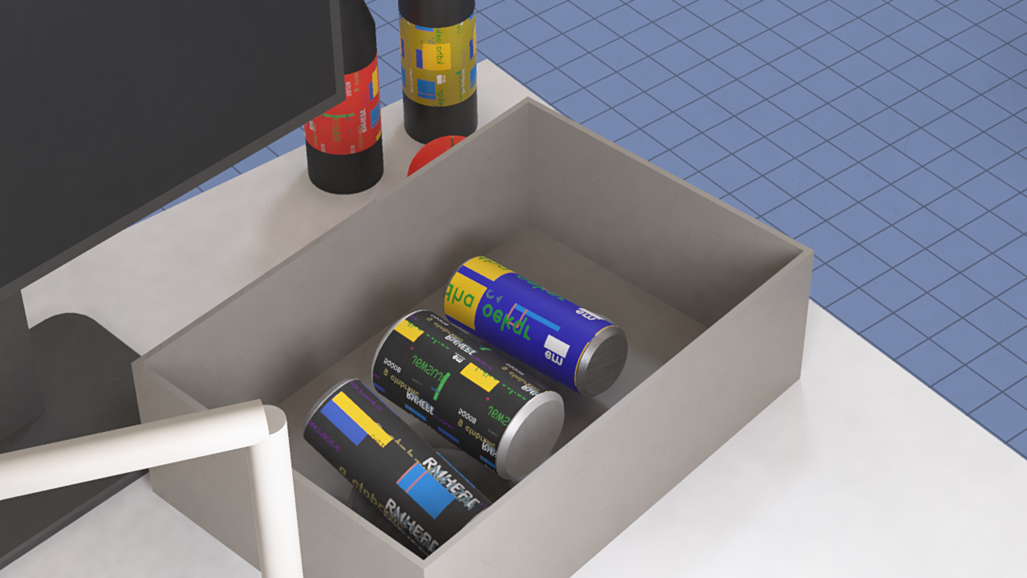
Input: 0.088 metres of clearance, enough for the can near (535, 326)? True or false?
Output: True
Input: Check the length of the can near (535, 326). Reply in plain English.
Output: It's 0.14 metres long.
